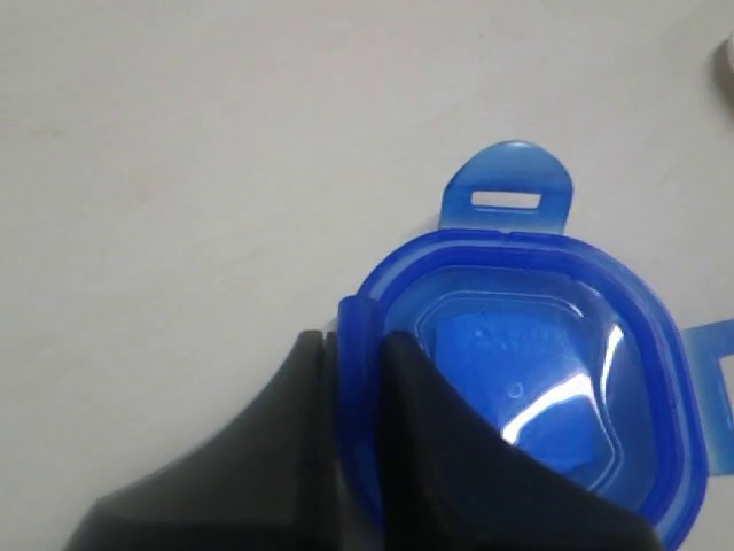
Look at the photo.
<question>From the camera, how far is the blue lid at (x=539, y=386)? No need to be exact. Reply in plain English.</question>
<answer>That's 139 millimeters.</answer>
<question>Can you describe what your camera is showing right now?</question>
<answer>My dark gripper is reaching in from the bottom of the view, with a slim blue piece between its fingers. Beside it is a see-through blue plastic lid with slotted tabs, lying on a plain, pale surface. A bit of something white just shows at the upper right edge.</answer>
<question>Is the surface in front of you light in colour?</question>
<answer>Yes, it's pale.</answer>
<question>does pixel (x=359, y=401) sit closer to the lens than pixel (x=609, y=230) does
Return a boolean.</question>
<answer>true</answer>
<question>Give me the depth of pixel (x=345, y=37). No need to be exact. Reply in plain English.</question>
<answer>It's about 186 millimeters away.</answer>
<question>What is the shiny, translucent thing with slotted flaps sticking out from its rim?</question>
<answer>It's a blue plastic container lid with locking tabs.</answer>
